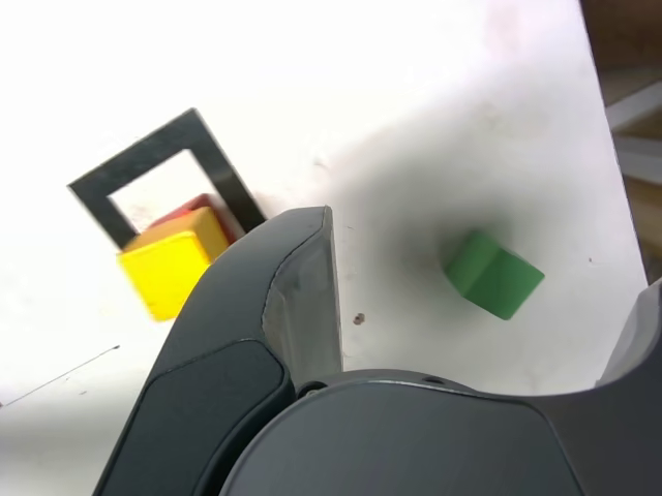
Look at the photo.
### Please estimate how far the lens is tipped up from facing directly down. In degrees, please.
22

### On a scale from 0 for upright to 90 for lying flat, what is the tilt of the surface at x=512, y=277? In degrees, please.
87

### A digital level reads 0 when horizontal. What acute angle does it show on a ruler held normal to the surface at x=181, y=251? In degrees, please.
86

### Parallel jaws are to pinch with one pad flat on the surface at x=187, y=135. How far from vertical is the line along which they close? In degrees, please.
0

